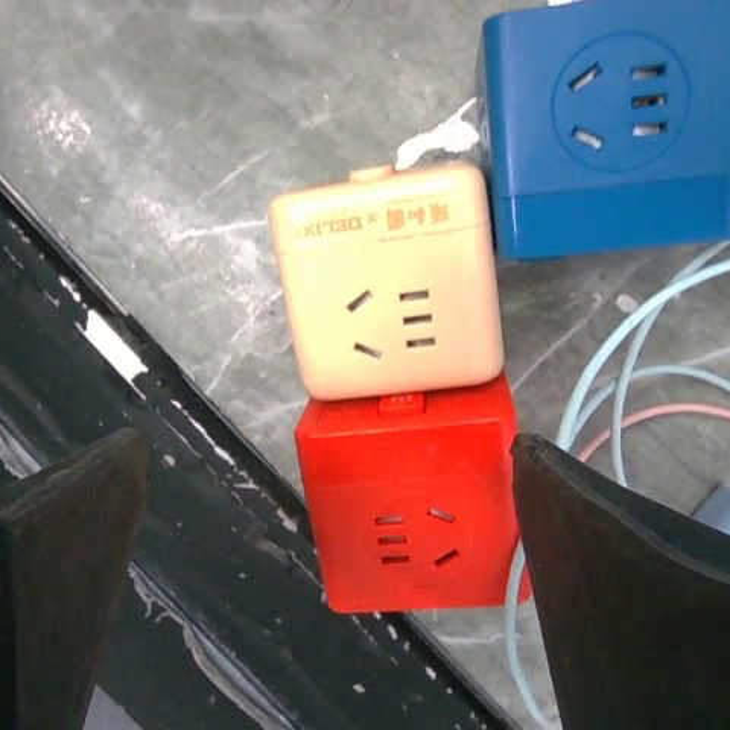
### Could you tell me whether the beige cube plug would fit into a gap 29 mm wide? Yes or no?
No

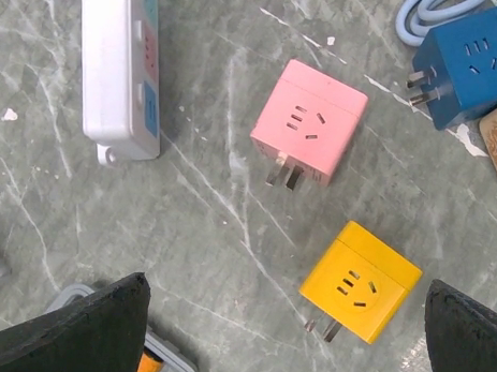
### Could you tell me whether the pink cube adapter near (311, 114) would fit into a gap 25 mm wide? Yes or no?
No

